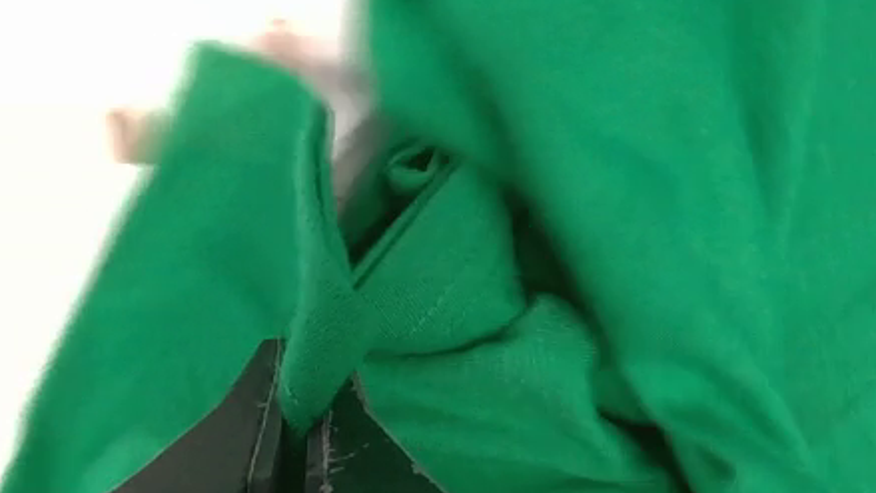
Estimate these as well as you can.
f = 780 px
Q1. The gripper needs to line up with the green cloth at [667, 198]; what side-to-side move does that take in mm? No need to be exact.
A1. 73 mm to the right

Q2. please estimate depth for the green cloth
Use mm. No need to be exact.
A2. ~158 mm

